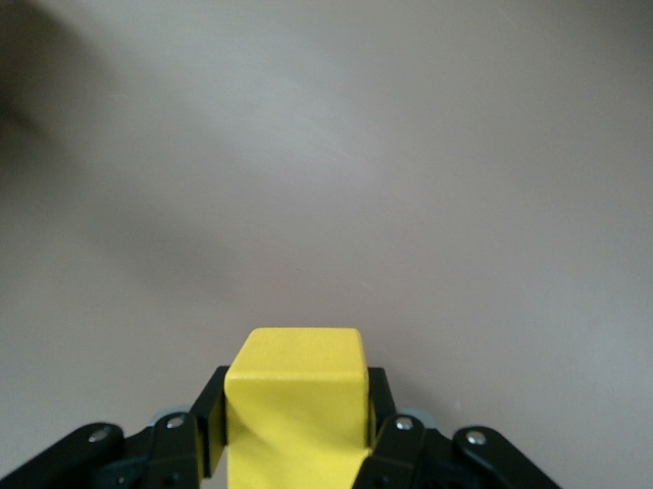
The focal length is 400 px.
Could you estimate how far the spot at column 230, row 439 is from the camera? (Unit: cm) Approximately 13.4 centimetres.
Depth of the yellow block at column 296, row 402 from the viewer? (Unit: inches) Roughly 5.2 inches from the viewpoint.
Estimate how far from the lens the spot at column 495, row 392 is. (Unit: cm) It's about 34.1 centimetres away.
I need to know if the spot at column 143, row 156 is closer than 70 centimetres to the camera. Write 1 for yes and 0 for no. 1
